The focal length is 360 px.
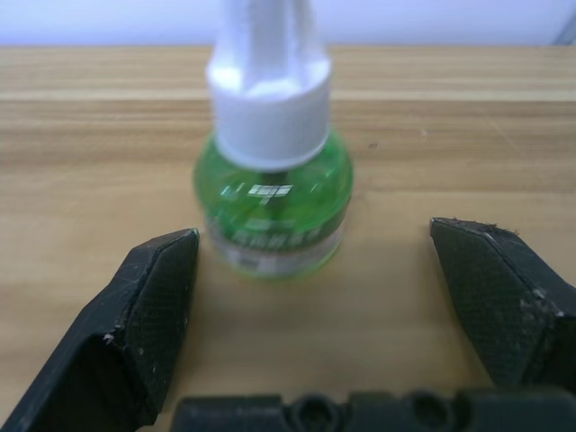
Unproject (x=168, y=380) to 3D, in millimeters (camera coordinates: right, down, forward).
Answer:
(-25, 34, 73)

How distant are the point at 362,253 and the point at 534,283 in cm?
5.0

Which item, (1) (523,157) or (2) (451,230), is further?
(1) (523,157)

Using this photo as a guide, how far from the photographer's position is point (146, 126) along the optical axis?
0.499 feet

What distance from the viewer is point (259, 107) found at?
0.207ft

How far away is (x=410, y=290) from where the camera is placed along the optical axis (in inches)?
3.94

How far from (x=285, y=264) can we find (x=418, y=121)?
0.097 meters

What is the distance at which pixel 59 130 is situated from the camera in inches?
5.96

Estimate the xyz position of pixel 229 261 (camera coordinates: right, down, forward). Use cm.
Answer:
(-1.7, 1.3, 10.2)

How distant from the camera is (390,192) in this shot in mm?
125

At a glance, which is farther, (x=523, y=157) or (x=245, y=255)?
(x=523, y=157)

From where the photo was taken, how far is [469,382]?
3.30 inches

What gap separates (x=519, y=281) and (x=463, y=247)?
0.77 inches

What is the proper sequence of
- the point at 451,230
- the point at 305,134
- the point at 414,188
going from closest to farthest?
the point at 305,134 < the point at 451,230 < the point at 414,188

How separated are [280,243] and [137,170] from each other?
0.077m

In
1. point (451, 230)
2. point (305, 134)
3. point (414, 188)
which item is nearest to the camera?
point (305, 134)

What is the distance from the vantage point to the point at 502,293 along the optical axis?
69mm

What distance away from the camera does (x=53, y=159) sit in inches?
5.46

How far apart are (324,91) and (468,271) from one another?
0.172ft

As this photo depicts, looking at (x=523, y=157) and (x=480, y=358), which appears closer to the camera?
(x=480, y=358)

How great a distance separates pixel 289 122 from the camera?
65 millimetres

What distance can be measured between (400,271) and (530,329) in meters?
0.043

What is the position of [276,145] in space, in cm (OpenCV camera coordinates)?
(-0.2, -1.4, 6.9)
